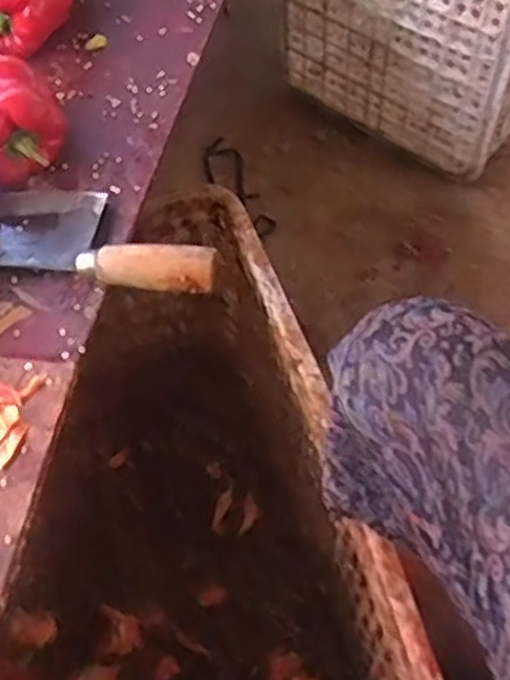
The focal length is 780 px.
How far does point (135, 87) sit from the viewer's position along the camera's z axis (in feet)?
2.226

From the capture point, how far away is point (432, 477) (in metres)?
0.424

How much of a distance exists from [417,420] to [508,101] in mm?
674

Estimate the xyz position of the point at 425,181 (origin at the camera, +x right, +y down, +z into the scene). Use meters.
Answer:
(0.236, -0.220, 1.060)

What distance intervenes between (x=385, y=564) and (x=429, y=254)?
0.547 metres

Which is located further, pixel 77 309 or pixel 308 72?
pixel 308 72

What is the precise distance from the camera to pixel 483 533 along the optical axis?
0.413 m

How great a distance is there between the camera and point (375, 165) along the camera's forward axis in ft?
3.501

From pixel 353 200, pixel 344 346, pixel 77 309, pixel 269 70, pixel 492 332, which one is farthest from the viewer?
pixel 269 70

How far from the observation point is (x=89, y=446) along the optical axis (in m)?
0.882

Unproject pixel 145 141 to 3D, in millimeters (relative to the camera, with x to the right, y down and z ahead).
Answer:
(-92, -168, 642)

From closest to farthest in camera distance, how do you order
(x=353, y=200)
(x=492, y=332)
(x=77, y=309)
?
(x=492, y=332) → (x=77, y=309) → (x=353, y=200)

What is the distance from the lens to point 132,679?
29.41 inches

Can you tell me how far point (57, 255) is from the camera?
56.8 cm

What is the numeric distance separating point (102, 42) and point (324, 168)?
444 millimetres

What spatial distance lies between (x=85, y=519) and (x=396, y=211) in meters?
0.544

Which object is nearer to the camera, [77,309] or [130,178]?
[77,309]

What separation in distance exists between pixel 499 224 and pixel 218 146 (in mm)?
407

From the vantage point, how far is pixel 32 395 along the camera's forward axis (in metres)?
0.508

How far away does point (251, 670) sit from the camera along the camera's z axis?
0.763m

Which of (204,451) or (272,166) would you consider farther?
(272,166)

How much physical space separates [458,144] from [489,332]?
65.6 cm

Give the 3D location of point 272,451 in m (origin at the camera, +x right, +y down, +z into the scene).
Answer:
(0.019, 0.114, 0.848)
